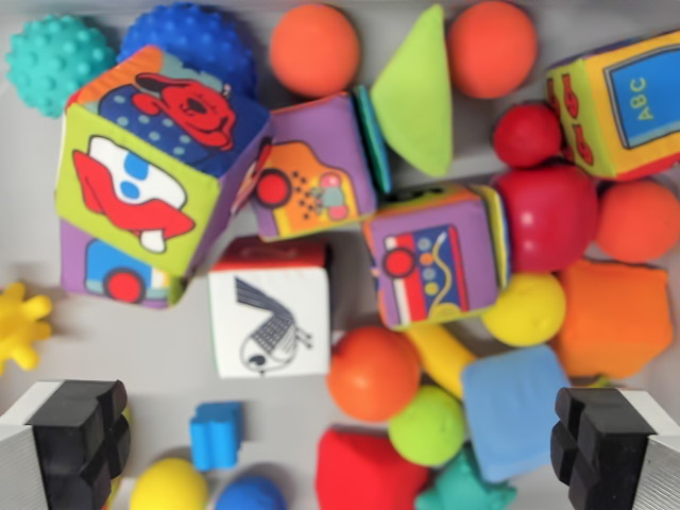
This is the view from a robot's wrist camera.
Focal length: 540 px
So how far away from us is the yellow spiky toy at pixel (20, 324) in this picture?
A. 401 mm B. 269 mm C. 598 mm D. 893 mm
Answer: A.
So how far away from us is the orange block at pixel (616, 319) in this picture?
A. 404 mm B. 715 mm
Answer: A.
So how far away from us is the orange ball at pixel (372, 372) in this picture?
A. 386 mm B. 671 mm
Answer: A.
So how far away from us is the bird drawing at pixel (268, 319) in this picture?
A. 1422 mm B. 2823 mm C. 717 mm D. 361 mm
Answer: D.
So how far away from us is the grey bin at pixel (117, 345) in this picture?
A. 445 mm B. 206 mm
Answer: A.
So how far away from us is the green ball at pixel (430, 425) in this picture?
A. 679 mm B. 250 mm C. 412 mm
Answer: C.
